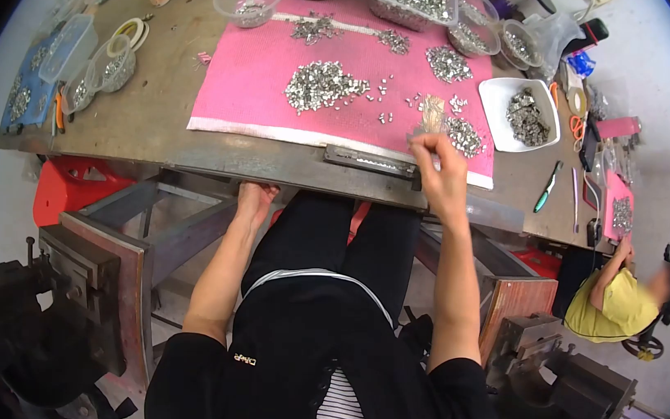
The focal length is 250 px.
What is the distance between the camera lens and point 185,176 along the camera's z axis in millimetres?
933

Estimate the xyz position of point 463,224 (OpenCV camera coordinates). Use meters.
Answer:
(0.174, 0.020, 0.314)

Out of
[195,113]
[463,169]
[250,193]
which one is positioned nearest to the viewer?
[463,169]

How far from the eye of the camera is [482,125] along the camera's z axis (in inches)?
15.64

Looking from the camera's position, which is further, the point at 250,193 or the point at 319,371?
the point at 250,193

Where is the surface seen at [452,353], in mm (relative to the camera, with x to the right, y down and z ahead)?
(170, 209, 296)

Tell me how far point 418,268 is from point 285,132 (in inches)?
30.21

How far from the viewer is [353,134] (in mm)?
364

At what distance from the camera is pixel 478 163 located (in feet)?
1.30

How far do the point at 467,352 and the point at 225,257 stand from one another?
1.373ft

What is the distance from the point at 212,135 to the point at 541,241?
1775 mm

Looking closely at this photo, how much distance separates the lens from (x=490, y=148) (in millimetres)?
400

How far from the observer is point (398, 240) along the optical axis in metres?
0.52

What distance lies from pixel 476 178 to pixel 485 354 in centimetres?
44.1

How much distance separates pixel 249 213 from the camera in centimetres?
43.2

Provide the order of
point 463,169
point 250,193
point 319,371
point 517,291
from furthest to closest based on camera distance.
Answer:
point 517,291 → point 250,193 → point 463,169 → point 319,371

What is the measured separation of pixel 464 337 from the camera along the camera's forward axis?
1.036 feet

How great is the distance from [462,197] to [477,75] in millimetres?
291

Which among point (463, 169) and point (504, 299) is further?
point (504, 299)

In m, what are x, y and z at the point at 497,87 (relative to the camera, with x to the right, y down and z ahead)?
(0.325, -0.251, 0.390)

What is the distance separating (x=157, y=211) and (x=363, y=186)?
3.252ft

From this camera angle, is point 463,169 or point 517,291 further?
point 517,291

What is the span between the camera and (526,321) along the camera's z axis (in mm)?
427
